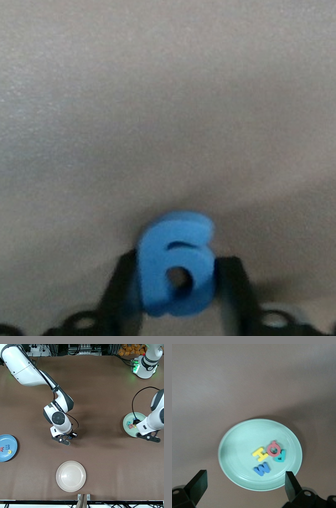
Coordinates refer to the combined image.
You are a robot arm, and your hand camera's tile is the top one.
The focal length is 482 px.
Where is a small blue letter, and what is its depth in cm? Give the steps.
Location: (174, 259)
Edge pixels: (175, 212), (175, 315)
Size in pixels = 315 - 212 = 103 px
Physical size ~ 3.3 cm
Distance = focal length * physical size / size in pixels = 482 * 3.3 / 103 = 15.4 cm
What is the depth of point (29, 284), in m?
0.163
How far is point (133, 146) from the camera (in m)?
0.153
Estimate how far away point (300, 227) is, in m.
0.154
